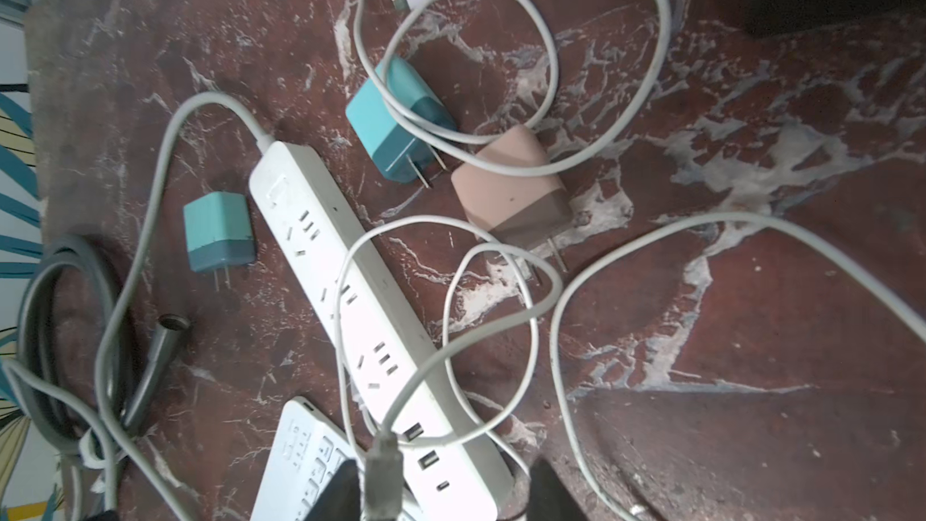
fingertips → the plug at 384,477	2 centimetres
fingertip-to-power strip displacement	Right by 1 centimetre; down by 8 centimetres; forward by 6 centimetres
